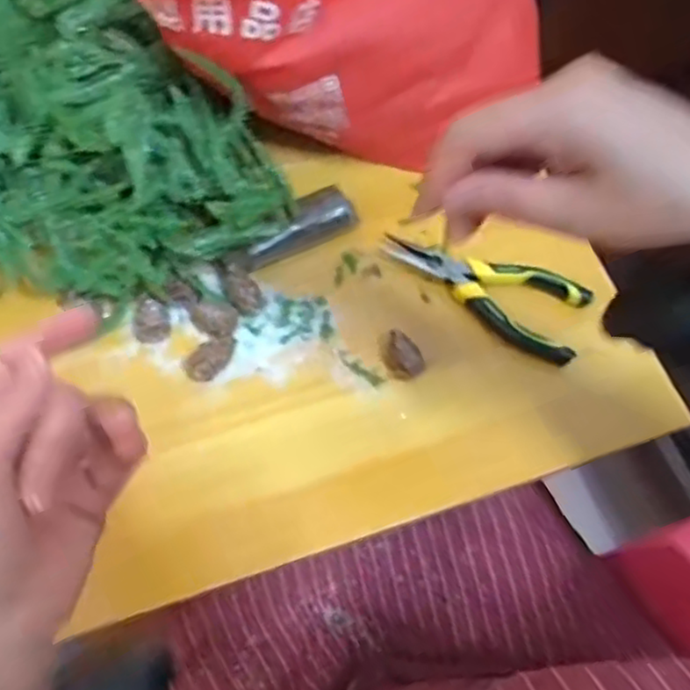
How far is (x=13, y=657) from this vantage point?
244mm

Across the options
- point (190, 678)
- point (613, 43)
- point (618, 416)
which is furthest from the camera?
point (613, 43)

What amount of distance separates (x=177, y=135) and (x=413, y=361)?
220 mm

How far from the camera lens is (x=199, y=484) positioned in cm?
49.7

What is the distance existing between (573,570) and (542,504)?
0.05m

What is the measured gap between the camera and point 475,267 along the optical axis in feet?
1.73

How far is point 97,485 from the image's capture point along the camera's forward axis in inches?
11.28

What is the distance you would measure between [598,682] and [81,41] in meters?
0.47

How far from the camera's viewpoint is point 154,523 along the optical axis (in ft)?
1.59

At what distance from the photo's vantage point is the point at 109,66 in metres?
0.46

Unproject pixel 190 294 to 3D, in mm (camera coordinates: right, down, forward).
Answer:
(-108, -35, 487)

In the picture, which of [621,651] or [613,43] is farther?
[613,43]

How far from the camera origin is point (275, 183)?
50.6cm

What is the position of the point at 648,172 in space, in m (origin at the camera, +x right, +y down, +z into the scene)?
(0.114, -0.065, 0.262)

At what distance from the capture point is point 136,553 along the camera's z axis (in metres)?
0.48

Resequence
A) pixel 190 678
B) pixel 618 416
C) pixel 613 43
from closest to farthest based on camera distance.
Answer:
pixel 190 678 < pixel 618 416 < pixel 613 43

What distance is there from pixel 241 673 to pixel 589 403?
303 millimetres

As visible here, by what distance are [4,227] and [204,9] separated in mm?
194

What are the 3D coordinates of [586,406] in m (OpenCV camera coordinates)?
(0.173, 0.044, 0.499)

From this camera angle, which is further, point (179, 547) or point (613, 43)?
point (613, 43)

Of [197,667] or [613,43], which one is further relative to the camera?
[613,43]

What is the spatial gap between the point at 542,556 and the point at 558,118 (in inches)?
12.92

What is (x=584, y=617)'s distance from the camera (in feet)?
1.52
